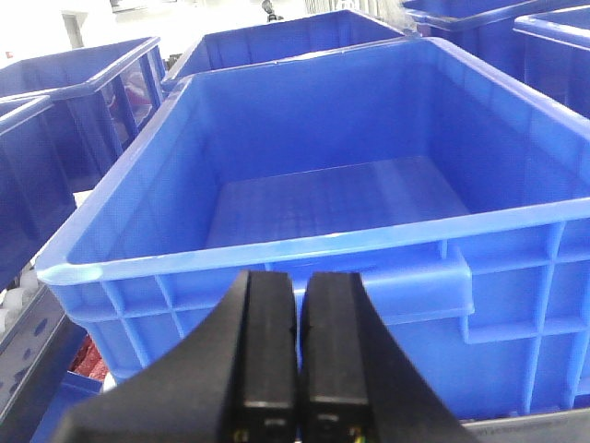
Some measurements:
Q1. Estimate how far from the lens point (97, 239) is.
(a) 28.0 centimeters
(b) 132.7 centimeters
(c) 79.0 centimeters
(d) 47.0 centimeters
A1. (a) 28.0 centimeters

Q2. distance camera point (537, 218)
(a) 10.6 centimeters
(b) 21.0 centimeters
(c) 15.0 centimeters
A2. (b) 21.0 centimeters

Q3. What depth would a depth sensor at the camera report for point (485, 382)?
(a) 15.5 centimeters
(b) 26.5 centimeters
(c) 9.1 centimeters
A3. (b) 26.5 centimeters

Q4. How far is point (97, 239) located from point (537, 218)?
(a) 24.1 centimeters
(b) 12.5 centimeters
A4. (a) 24.1 centimeters

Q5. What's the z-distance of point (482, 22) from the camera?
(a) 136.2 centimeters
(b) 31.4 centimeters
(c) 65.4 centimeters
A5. (c) 65.4 centimeters

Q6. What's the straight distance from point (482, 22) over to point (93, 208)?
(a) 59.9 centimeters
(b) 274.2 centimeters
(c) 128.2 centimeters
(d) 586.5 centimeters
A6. (a) 59.9 centimeters

